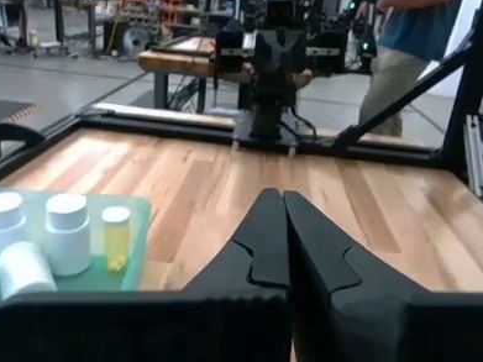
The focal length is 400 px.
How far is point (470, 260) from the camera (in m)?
0.492
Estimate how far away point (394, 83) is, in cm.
179.1
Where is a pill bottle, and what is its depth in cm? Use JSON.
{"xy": [115, 215], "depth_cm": 38.7}
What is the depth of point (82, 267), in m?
0.396
